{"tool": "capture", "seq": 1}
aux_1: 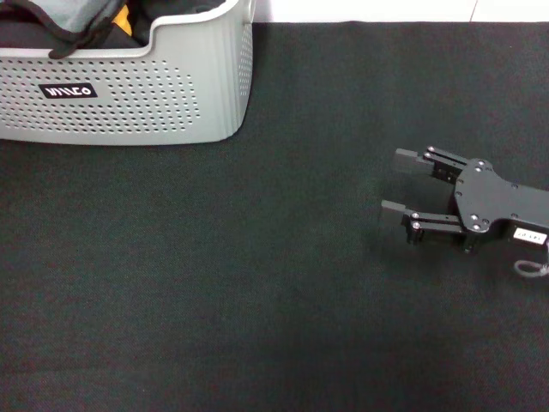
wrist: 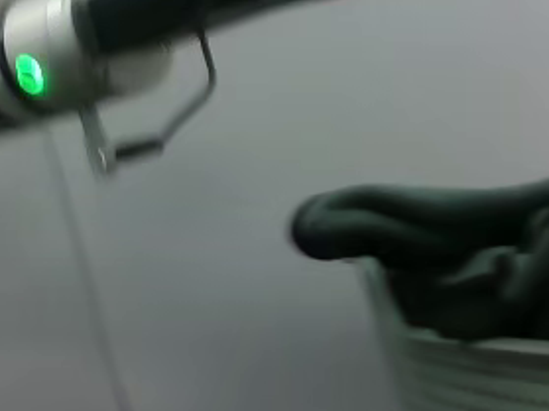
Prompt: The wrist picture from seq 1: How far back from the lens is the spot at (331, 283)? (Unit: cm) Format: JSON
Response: {"estimate_cm": 81.7}

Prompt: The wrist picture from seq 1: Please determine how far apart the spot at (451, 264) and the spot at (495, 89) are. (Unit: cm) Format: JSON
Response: {"estimate_cm": 24.7}

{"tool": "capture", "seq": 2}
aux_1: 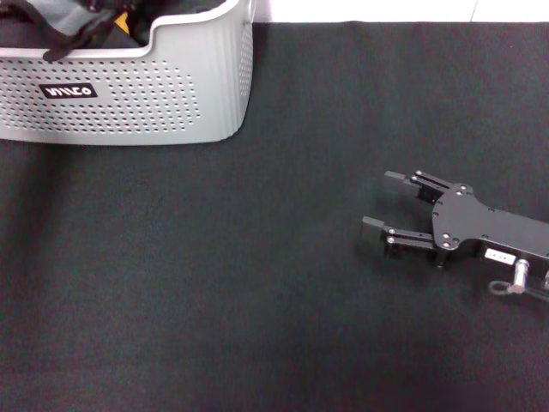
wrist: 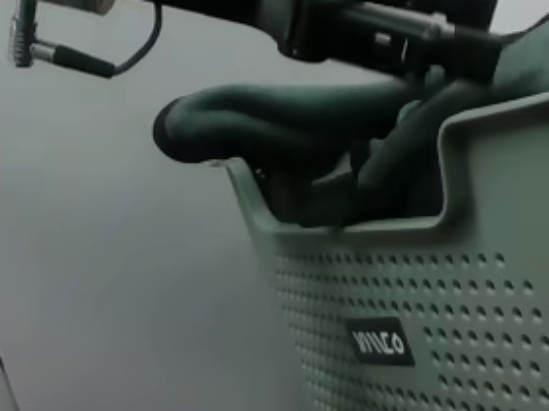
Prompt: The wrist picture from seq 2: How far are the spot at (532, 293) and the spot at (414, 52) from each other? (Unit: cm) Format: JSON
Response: {"estimate_cm": 9.9}

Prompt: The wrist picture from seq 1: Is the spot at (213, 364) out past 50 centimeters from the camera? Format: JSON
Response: {"estimate": true}

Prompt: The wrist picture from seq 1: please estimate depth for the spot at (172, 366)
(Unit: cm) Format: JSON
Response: {"estimate_cm": 78.3}

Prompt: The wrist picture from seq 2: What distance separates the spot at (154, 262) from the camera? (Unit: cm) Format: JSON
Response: {"estimate_cm": 78.6}

